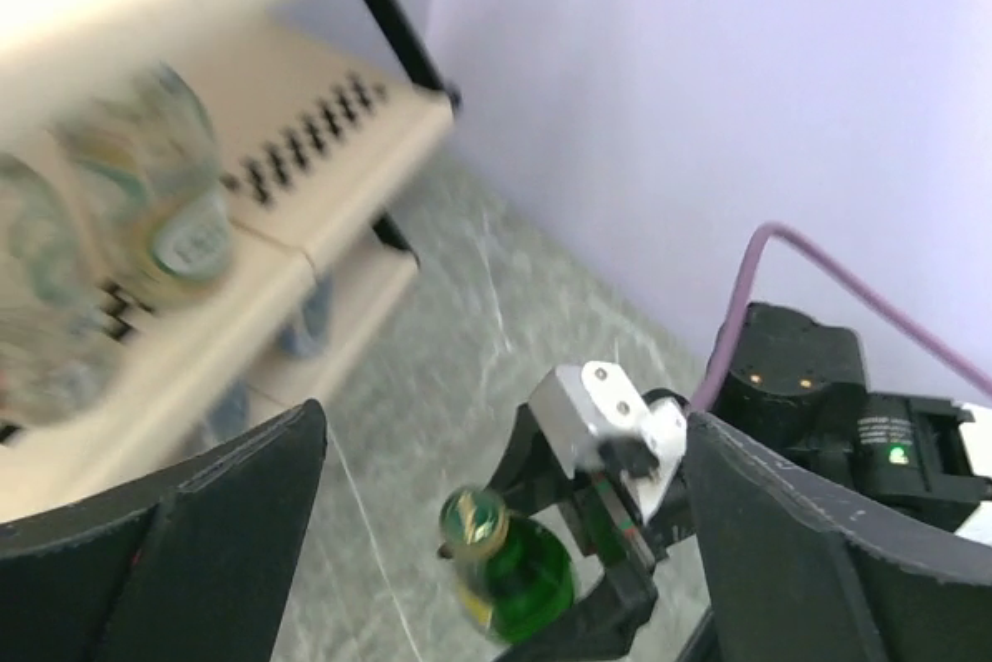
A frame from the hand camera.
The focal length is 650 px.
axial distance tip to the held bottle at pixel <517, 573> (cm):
3.5
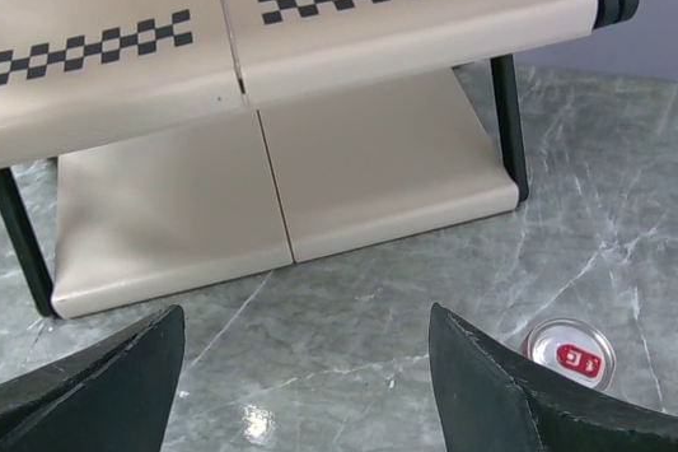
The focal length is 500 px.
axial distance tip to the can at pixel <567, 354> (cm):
13.1
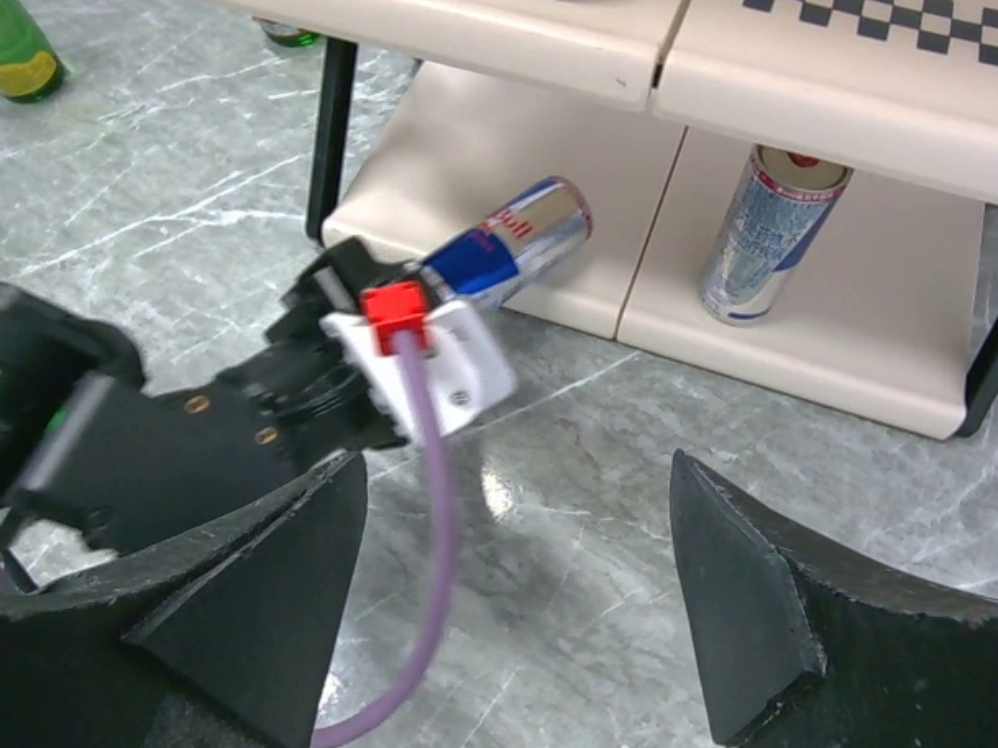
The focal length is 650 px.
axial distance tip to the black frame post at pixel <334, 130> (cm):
35.5
